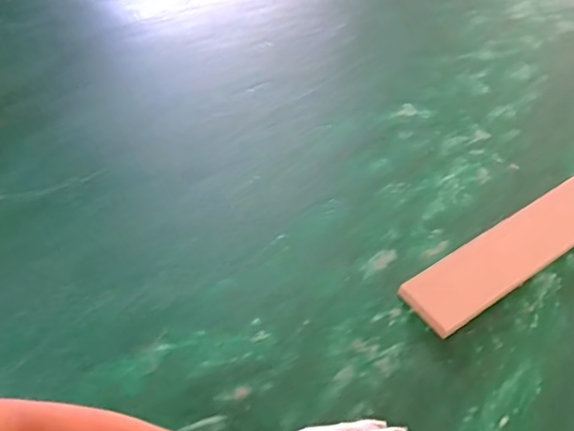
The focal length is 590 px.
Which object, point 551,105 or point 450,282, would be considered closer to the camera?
point 450,282

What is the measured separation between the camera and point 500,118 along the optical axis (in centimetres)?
99.5

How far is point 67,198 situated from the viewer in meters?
0.807

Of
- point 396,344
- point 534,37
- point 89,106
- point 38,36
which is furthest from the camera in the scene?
point 534,37

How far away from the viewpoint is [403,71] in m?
1.083

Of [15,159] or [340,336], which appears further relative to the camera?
[15,159]

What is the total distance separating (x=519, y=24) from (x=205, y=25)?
2.071 ft

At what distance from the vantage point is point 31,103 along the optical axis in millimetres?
940

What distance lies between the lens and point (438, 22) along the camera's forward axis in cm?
120.9

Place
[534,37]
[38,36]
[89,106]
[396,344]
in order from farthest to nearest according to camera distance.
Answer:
[534,37] > [38,36] > [89,106] > [396,344]

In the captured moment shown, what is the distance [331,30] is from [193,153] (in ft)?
1.438

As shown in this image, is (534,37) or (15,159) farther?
(534,37)

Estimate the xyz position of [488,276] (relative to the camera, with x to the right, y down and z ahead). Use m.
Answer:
(0.255, 0.077, 0.754)

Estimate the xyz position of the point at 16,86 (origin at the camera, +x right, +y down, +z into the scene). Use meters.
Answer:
(-0.444, -0.212, 0.954)

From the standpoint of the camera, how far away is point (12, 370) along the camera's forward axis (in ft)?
2.097

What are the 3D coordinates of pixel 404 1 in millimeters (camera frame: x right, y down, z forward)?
(253, -459, 1274)

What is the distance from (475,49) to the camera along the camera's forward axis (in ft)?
3.709

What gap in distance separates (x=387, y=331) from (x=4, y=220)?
1.696ft

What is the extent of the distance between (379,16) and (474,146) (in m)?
0.423

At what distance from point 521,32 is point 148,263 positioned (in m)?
0.886

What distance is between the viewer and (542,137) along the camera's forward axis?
38.16 inches

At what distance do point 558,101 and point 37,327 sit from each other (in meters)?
0.909

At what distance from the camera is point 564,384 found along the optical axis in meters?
0.675
